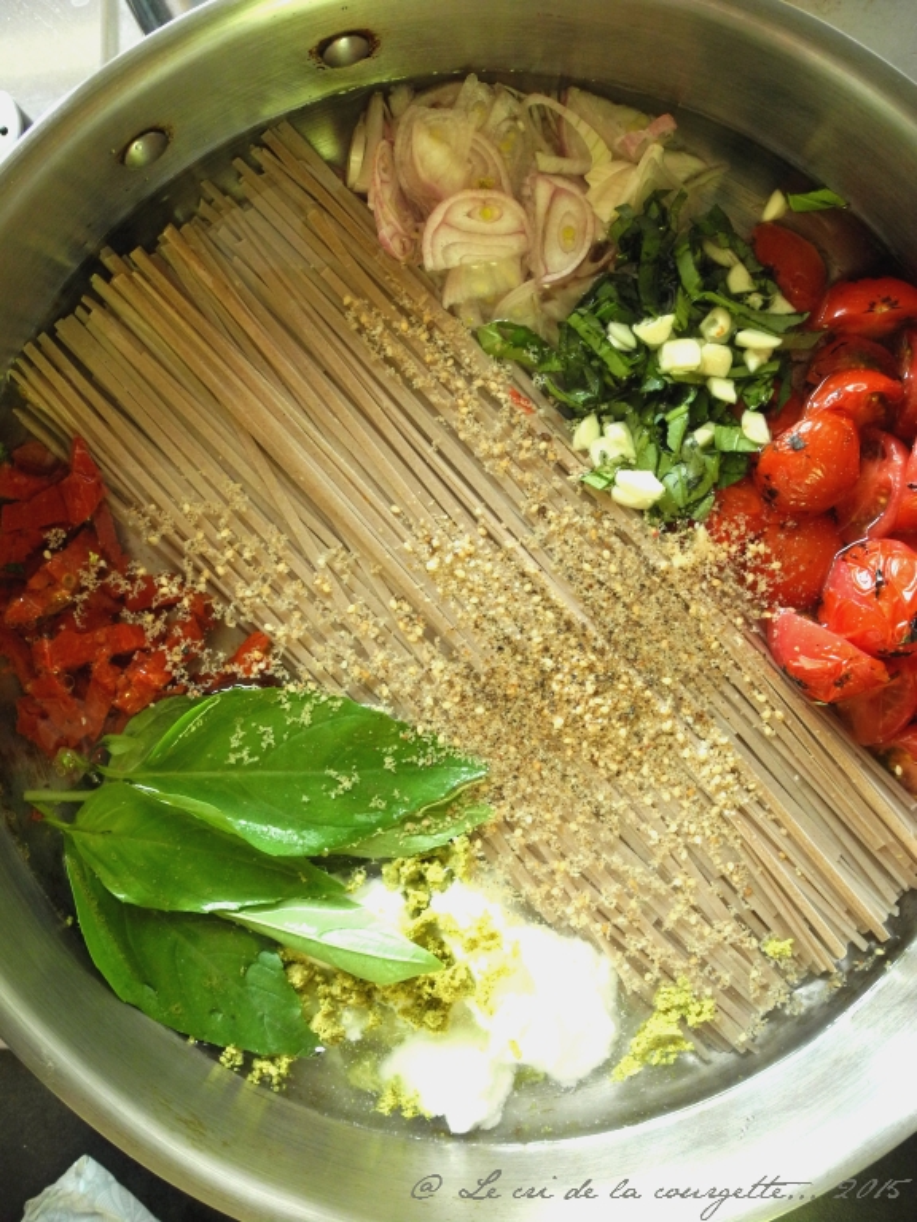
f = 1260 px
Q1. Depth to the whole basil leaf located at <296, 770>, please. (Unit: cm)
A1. 29.7 centimetres.

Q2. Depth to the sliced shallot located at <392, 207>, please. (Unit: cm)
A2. 31.0 centimetres.

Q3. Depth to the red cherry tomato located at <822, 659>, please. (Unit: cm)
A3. 29.9 centimetres.

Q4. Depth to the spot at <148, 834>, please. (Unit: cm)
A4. 29.5 centimetres.

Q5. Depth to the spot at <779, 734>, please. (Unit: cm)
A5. 31.4 centimetres.

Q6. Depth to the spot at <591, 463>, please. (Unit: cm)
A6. 31.4 centimetres.

